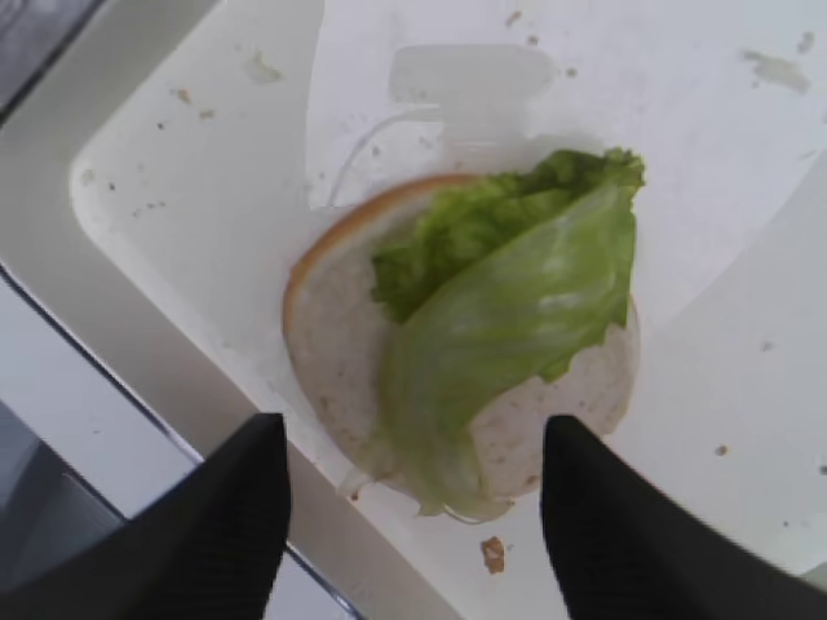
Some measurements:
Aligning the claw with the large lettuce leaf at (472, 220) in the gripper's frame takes 1.3 cm to the right and 3.6 cm up.
